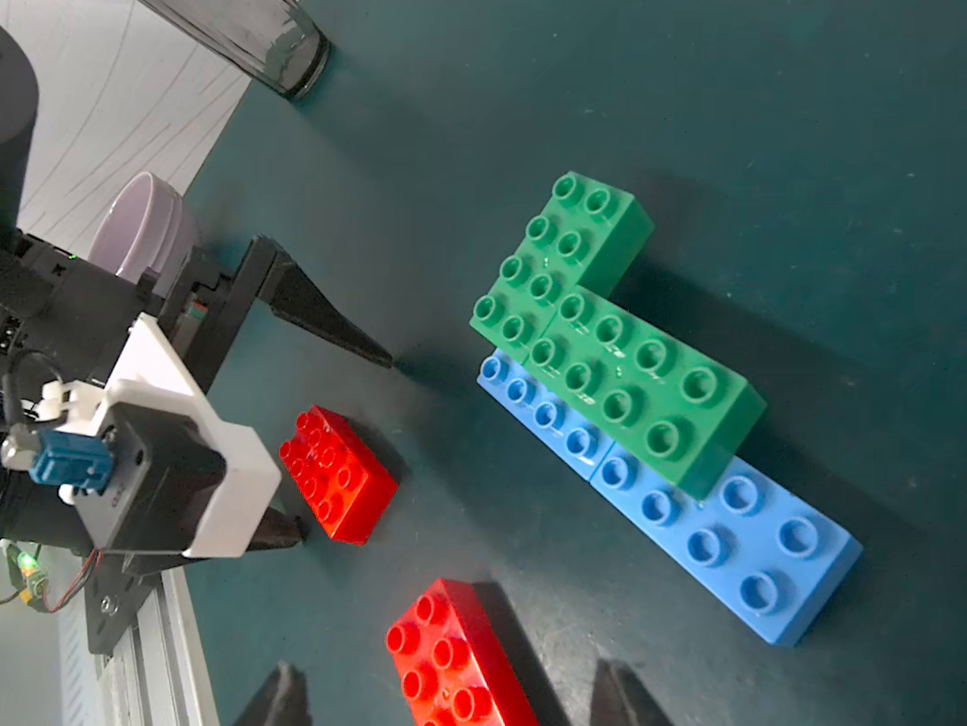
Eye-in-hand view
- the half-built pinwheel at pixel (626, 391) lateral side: Right.
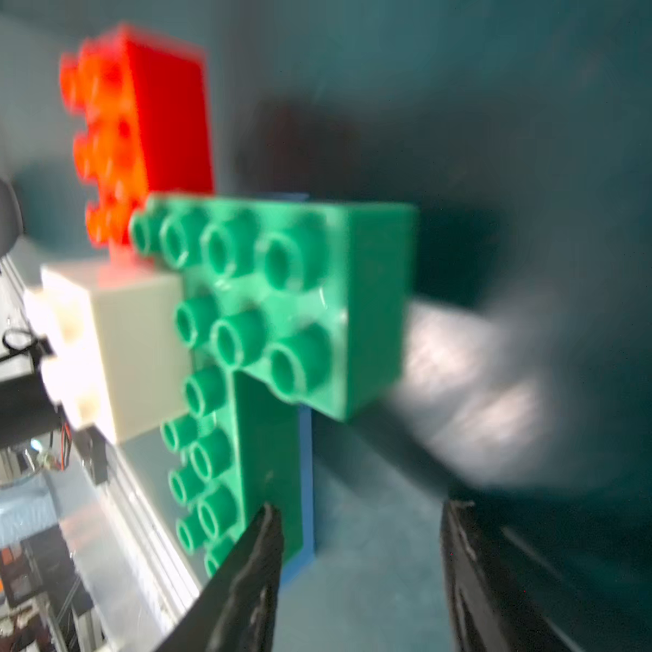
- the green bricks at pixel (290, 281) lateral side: Left.
